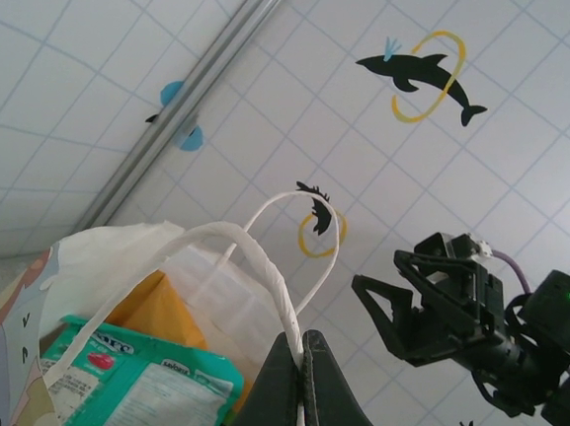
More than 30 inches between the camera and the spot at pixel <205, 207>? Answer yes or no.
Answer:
No.
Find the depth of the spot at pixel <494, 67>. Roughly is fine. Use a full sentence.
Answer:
The spot at pixel <494, 67> is at a depth of 51 centimeters.
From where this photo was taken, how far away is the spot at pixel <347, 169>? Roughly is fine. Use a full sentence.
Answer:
From where the picture was taken, the spot at pixel <347, 169> is about 57 centimeters away.
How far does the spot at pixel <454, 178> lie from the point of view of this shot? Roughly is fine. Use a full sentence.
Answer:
Looking through the camera, the spot at pixel <454, 178> is about 53 centimeters away.
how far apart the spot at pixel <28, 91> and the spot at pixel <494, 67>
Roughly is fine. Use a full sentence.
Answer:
Between the spot at pixel <28, 91> and the spot at pixel <494, 67>, the distance is 56 centimeters.
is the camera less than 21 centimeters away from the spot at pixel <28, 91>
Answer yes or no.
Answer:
No.
